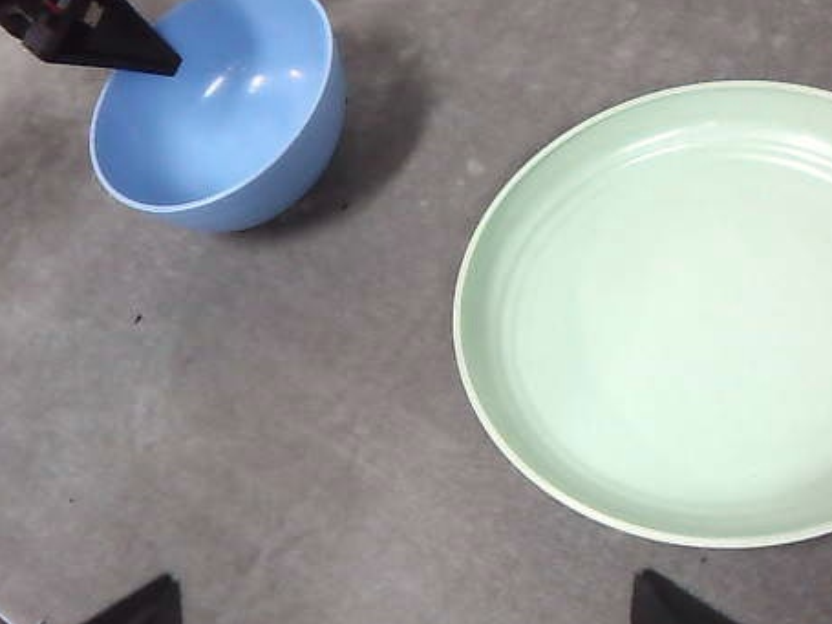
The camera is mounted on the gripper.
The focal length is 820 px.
Suppose the planner flips the frame vertically. Which side, right or left, holds the blue bowl seen at (211,147)? left
In normalised coordinates running from -1 at the right edge to +1 at the left edge, is the green plate seen at (714,321)'s horizontal coordinate negative or positive? negative
